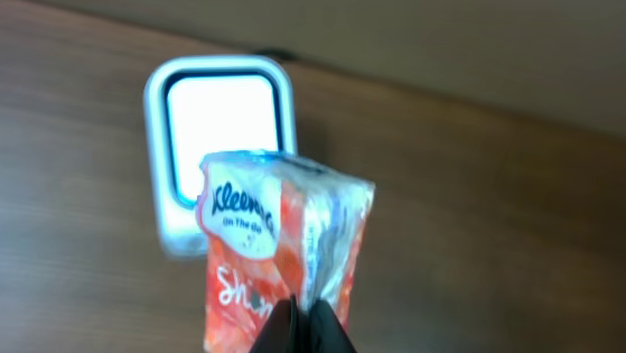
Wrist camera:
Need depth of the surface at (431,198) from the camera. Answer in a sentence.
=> The depth at the surface at (431,198) is 34.4 cm.
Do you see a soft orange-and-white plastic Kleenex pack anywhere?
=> yes
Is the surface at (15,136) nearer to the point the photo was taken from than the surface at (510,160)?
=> yes
